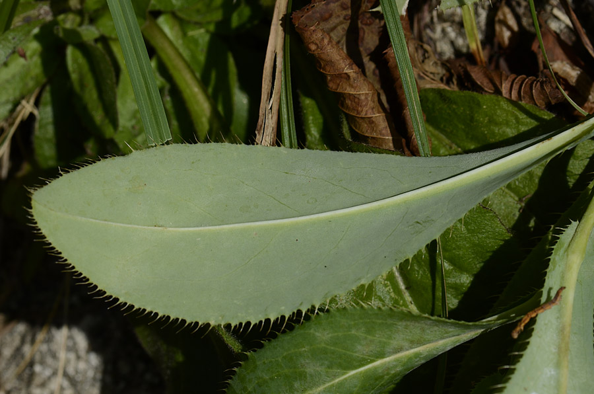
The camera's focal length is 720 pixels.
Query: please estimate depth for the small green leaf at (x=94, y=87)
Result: 7.2in
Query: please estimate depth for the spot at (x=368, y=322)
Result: 5.9in
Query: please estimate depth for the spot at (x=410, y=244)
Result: 5.8in
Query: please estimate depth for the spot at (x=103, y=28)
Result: 7.1in
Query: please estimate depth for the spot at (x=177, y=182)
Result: 5.6in
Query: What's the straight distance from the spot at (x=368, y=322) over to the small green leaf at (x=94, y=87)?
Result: 3.6in
